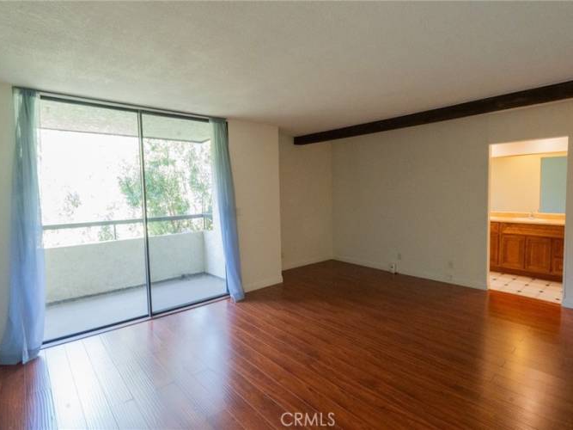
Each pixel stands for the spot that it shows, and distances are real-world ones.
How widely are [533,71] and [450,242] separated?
2735mm

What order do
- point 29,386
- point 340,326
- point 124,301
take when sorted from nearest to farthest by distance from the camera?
point 29,386, point 340,326, point 124,301

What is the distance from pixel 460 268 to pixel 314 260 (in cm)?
279

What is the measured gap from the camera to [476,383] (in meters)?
2.37

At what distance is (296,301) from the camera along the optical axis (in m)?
4.31

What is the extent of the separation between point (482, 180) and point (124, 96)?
4.77 m

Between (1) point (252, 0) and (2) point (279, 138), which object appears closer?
(1) point (252, 0)

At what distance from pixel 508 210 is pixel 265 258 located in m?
4.62

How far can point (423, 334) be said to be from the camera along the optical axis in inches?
127

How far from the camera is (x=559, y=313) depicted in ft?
11.9

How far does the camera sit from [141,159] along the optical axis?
12.4 feet

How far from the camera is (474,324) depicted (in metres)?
3.40

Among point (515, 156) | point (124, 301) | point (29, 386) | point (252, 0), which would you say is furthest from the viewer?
point (515, 156)

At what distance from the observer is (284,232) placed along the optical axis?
6087 millimetres

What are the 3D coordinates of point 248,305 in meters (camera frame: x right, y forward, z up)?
(-0.51, 4.22, -1.23)

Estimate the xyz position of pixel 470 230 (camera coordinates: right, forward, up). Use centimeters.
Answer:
(278, 463, -23)

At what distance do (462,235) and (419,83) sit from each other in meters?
2.69

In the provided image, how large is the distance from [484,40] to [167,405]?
349cm

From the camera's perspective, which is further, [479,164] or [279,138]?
[279,138]

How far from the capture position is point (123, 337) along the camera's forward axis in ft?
11.0

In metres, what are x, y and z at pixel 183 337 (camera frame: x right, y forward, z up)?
(-1.10, 3.33, -1.31)

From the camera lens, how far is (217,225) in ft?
14.8

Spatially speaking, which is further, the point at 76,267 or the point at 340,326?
the point at 76,267
